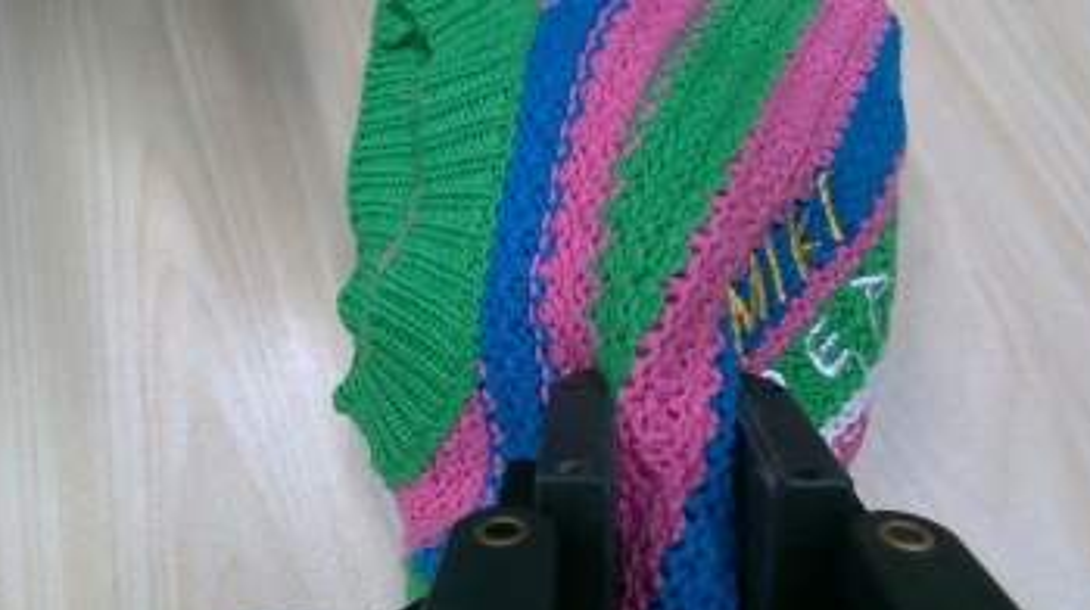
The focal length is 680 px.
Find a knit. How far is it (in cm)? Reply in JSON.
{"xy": [627, 157], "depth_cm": 9.4}
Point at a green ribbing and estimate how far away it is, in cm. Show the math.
Pixel: (674, 172)
Edges: (635, 152), (715, 194)
Size in the image = √((715 - 635)² + (194 - 152)²) = 90 px
Real size ≈ 1.3 cm
Depth = focal length × real size / size in the image = 680 × 1.3 / 90 = 9.8 cm
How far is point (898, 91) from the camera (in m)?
0.110
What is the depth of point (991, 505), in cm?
15.1
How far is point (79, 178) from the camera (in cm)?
18.6
